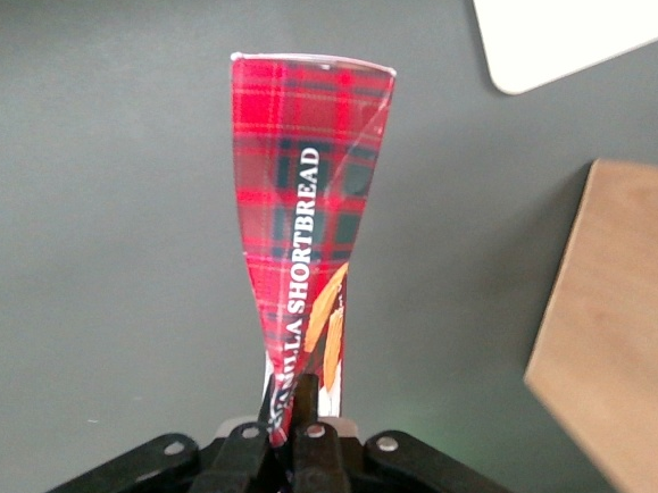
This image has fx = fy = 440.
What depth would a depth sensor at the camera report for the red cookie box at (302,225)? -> Close to 11.0 cm.
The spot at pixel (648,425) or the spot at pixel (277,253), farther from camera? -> Farther: the spot at pixel (648,425)
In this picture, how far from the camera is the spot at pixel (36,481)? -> The spot at pixel (36,481) sits about 68.5 cm away.
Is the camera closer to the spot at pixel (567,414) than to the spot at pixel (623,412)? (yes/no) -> No
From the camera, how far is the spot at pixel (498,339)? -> Maybe 68.5 cm.
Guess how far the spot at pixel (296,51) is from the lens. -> Depth: 52.7 cm.
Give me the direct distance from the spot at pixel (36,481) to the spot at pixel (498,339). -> They're about 76.3 cm apart.
